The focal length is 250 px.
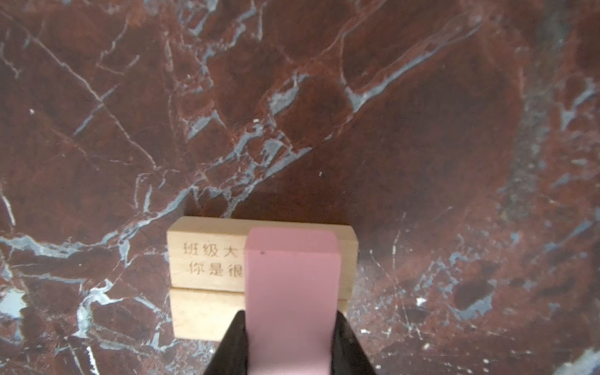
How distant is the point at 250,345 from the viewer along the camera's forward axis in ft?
0.273

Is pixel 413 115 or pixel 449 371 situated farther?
pixel 449 371

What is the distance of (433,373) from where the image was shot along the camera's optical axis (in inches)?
5.16

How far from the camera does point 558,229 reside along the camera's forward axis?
0.109 m

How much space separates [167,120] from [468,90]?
11.7cm

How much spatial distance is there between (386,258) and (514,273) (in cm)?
5.6

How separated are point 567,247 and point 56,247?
0.756 feet

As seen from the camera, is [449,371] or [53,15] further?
[449,371]

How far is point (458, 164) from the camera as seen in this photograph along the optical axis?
0.102 m

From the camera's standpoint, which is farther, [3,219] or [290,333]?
[3,219]

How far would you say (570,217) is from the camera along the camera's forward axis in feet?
0.353

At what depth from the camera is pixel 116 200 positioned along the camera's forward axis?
0.351 ft

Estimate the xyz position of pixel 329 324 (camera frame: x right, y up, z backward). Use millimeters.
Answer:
(9, -41, -81)

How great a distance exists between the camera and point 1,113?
0.097 meters

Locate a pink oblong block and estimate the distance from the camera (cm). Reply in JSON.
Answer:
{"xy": [291, 287], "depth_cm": 7.8}

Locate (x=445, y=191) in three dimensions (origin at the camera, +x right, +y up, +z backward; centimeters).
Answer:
(5.9, -0.1, -10.5)

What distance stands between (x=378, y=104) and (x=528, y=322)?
119mm

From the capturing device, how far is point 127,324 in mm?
126
